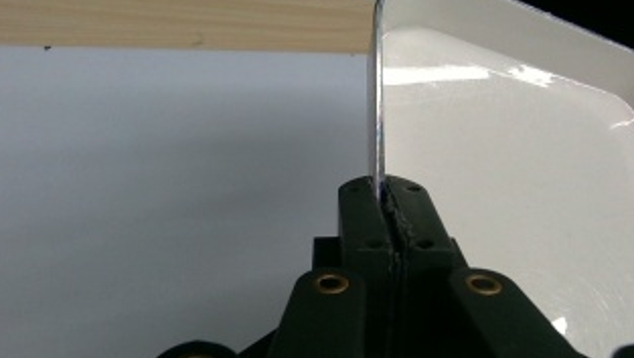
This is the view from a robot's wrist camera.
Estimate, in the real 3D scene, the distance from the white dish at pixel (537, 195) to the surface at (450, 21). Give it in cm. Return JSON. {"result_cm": 7.4}
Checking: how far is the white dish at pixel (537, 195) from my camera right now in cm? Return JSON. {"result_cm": 15.9}
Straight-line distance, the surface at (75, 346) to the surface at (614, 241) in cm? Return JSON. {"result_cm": 21.4}
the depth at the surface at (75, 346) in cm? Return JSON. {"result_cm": 17.6}
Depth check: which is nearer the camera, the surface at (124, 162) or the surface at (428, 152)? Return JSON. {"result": "surface at (428, 152)"}
